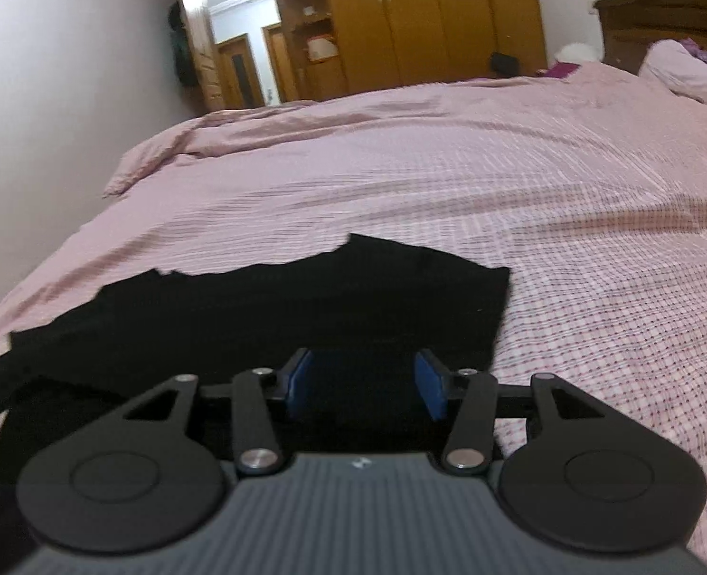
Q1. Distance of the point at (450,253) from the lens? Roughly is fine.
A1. About 29 cm.

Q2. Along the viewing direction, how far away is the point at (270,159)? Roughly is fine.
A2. About 73 cm.

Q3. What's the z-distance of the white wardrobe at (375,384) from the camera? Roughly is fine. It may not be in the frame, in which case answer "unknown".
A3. unknown

